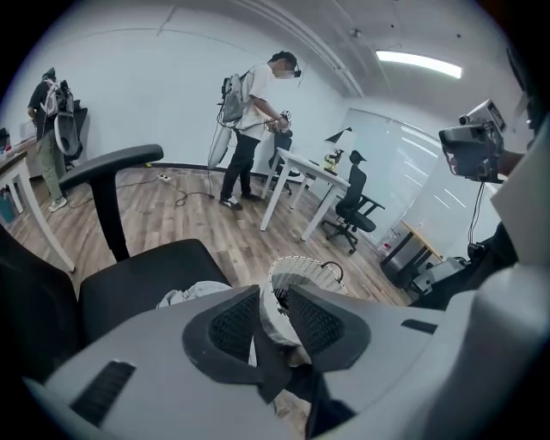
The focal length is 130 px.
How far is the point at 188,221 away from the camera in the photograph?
1.039 meters

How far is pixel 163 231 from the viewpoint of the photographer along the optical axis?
847 mm

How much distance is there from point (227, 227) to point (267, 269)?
0.543m

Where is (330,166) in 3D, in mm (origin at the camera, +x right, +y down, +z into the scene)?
(493, -499, 1049)

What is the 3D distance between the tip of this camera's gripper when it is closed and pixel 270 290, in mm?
368

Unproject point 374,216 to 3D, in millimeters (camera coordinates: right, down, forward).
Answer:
(1951, -121, 2186)

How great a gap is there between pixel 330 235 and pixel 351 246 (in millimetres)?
394

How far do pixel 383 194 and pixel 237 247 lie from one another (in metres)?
2.680

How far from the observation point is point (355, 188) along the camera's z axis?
1.573 m

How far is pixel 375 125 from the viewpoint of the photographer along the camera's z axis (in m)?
1.947

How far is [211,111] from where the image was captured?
1532mm

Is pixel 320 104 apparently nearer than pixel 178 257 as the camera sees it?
No

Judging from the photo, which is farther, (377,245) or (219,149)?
(377,245)

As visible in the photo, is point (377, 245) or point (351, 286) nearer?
point (351, 286)

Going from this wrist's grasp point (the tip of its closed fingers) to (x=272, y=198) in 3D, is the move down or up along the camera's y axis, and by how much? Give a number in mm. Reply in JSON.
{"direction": "up", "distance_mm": 257}

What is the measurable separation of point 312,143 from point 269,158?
3.733 feet

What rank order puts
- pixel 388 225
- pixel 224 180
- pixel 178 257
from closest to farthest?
1. pixel 178 257
2. pixel 224 180
3. pixel 388 225

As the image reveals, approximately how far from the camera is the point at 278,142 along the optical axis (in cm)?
218.8

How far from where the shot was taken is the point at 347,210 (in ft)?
5.147

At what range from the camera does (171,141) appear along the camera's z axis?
1.499 metres

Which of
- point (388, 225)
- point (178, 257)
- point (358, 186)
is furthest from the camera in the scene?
point (388, 225)

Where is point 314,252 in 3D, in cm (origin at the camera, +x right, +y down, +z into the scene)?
(42.4, 32.6, 135.2)

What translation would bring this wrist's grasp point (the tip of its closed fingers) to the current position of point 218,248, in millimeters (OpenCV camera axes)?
(-442, 152, 836)

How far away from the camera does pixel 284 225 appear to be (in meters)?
1.550

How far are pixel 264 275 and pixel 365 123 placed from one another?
11.550 ft

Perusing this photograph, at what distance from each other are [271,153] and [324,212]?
6.397 feet

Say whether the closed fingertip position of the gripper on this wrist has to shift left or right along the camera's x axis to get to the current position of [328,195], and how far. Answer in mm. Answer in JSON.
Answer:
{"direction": "right", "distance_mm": 505}
